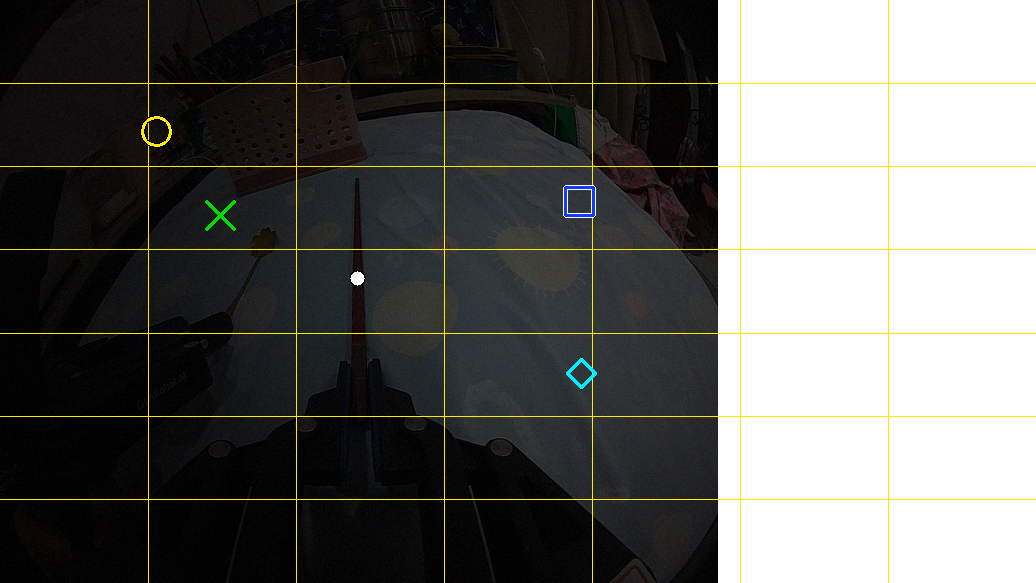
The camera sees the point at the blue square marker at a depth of 18 cm.
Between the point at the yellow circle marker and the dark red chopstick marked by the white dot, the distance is 85 cm.
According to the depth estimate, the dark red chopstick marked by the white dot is 16 cm from the camera.
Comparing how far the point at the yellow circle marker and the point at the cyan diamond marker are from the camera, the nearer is the point at the cyan diamond marker.
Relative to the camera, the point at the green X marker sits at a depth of 31 cm.
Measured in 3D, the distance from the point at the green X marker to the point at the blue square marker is 39 cm.
